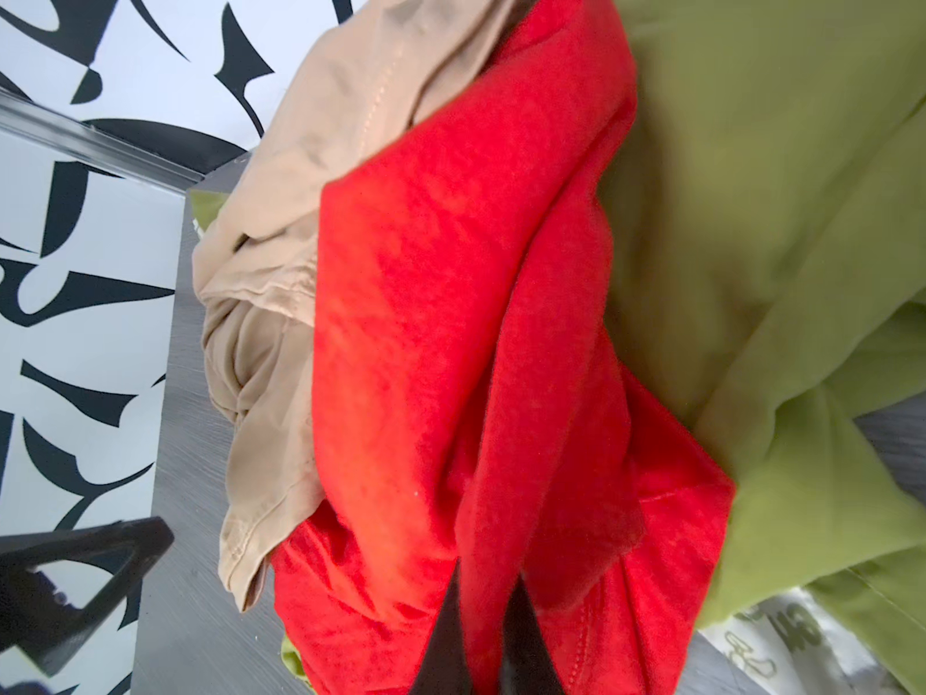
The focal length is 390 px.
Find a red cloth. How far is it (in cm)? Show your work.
Position in the image: (485, 273)
Opposite edges: (502, 46), (502, 616)
Span in pixels = 616 - 46 = 570 px
Actual span ≈ 13.2 cm
Depth = focal length · actual span / span in pixels = 390 · 13.2 / 570 = 9.0 cm
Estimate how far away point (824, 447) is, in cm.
11.1
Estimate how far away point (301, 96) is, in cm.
19.1
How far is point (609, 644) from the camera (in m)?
0.132
